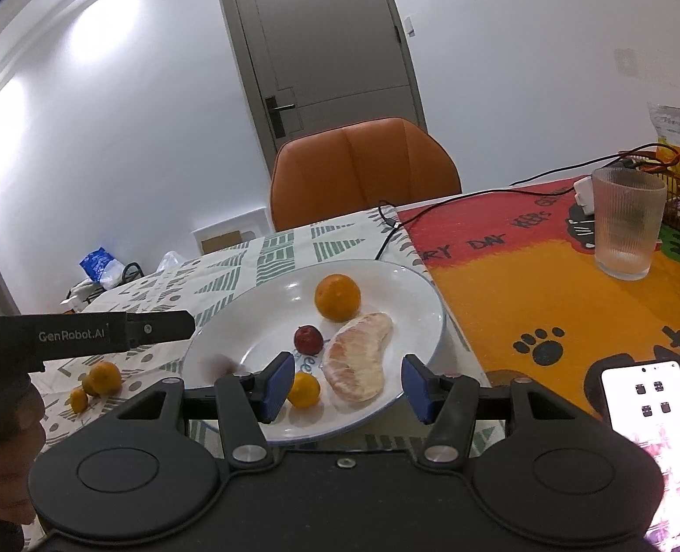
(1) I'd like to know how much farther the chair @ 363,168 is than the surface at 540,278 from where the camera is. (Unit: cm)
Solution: About 53.6cm further away.
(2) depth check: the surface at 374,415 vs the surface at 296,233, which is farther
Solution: The surface at 296,233, by depth.
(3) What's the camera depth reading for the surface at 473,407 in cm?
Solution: Around 7.2cm.
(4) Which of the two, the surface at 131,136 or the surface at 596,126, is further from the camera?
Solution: The surface at 131,136 is the more distant one.
